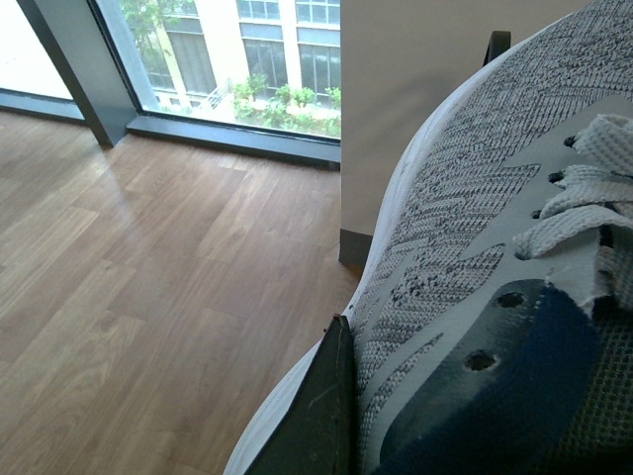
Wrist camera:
is the spot at pixel (500, 114) more distant from the lens than the spot at pixel (20, 252)
A: No
B: Yes
A
Say which is nearer to the lens: the spot at pixel (128, 244) or the spot at pixel (572, 300).
A: the spot at pixel (128, 244)
B: the spot at pixel (572, 300)
B
How far away from the viewer does the spot at pixel (46, 355) sit?
A: 81.1 cm
B: 52.6 cm
C: 125.1 cm
A
At what distance from the camera does the spot at pixel (208, 379) appear?
A: 47.7 cm
B: 75.0 cm
C: 118.0 cm
B
please estimate depth for the spot at pixel (408, 261)
A: 15.5 cm
B: 42.7 cm
C: 9.3 cm
D: 25.7 cm
C
Using depth, how far is the spot at pixel (500, 114) from the spot at pixel (128, 244)?
A: 104.9 cm
B: 15.6 cm
C: 29.4 cm
D: 55.6 cm
A
